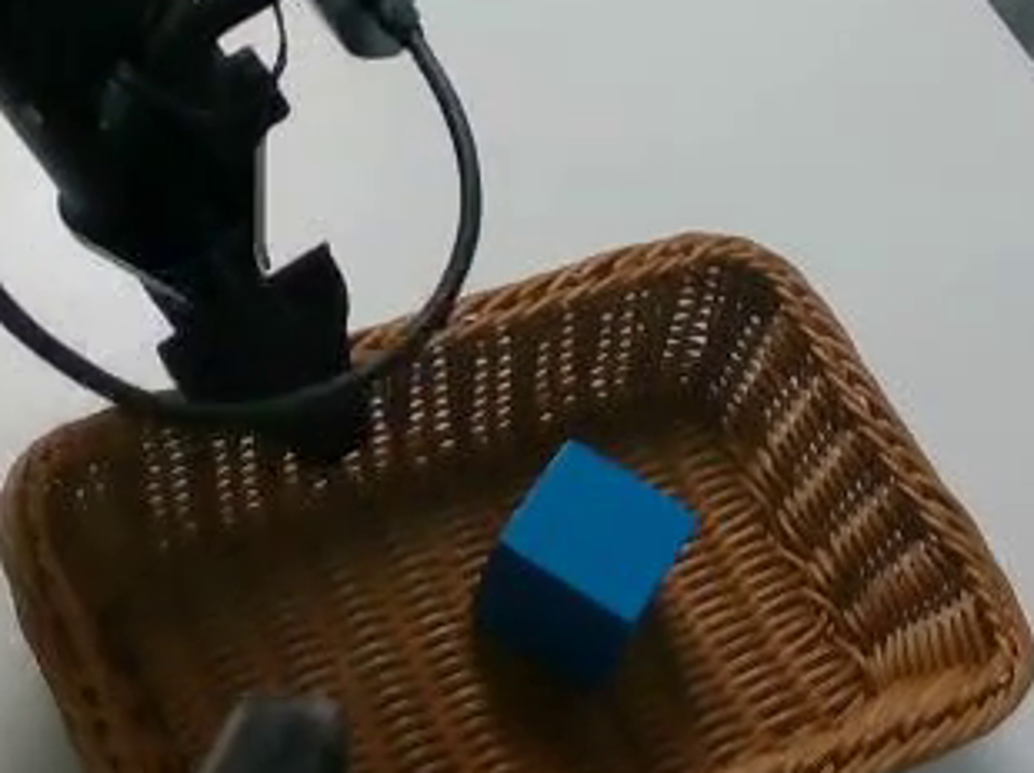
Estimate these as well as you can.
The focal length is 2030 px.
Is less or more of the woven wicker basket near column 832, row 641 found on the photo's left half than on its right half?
Less
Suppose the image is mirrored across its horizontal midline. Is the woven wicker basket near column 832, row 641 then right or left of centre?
Right
